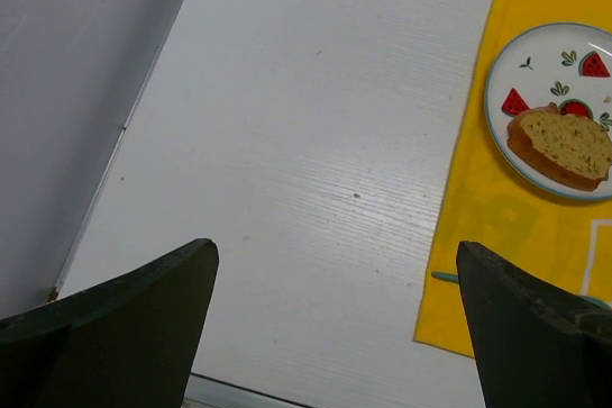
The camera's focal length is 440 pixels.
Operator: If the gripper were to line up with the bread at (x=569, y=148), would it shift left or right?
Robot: right
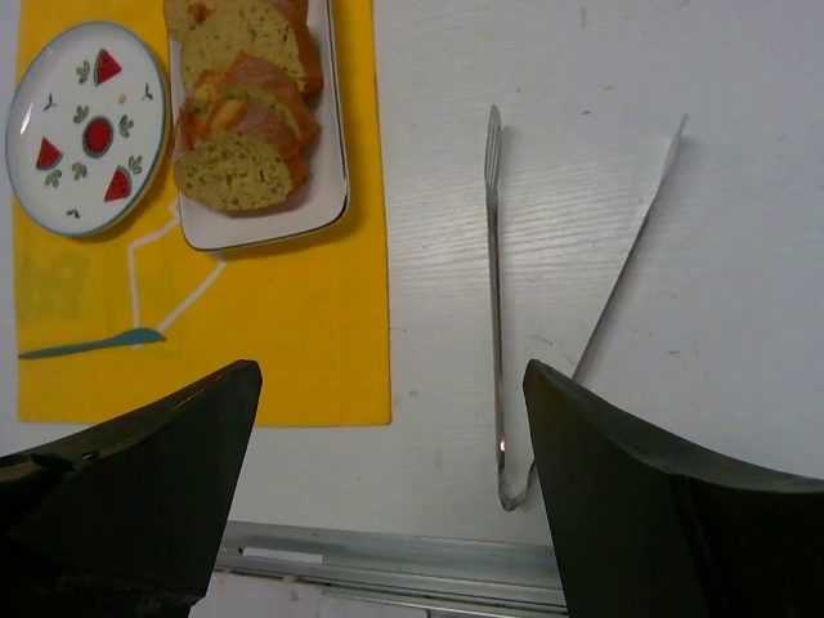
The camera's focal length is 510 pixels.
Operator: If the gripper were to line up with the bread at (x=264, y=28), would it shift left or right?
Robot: left
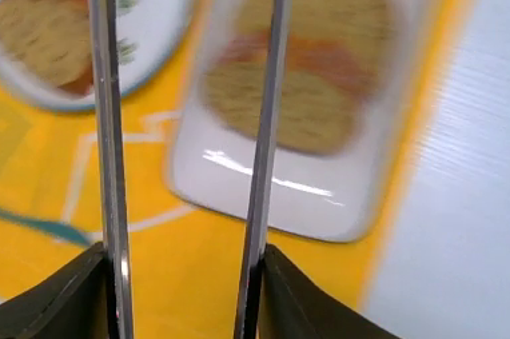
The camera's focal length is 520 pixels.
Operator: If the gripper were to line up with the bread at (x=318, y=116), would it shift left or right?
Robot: right
